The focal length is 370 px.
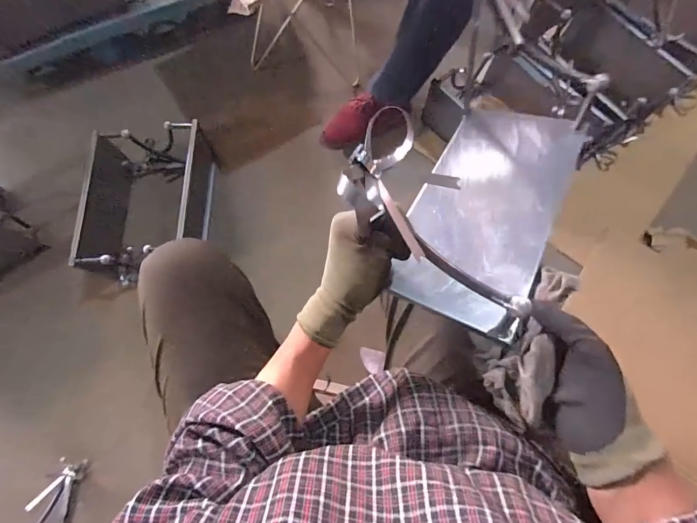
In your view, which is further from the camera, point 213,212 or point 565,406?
point 213,212

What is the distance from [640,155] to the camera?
0.959 metres

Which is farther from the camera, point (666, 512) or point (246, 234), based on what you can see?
point (246, 234)

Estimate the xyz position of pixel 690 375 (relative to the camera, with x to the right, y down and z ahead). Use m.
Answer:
(0.755, 0.251, 0.864)

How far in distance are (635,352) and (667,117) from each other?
2.123 feet

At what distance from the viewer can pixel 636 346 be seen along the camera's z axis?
889 mm

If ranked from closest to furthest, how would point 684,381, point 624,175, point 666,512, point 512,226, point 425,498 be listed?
1. point 425,498
2. point 666,512
3. point 512,226
4. point 684,381
5. point 624,175

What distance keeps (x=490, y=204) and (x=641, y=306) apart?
0.721 meters

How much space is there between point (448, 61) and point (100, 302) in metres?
1.659

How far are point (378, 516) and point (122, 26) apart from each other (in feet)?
4.509

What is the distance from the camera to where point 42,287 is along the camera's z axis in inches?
46.81

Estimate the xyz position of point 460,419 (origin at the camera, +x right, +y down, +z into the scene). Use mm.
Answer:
(101, 144, 347)

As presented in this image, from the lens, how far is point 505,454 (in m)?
0.333

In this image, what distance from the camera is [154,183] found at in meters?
0.961

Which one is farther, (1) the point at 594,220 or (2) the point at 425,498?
(1) the point at 594,220

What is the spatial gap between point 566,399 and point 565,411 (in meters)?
0.011

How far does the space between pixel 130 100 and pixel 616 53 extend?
57.45 inches

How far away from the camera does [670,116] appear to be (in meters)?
1.024

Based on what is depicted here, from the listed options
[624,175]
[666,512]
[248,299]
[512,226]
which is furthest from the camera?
[624,175]

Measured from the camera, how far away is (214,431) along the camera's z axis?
0.319 m

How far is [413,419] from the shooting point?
1.139 ft

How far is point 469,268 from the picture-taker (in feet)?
1.327

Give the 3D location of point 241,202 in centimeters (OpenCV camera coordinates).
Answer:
(-31.2, -17.1, 104.1)
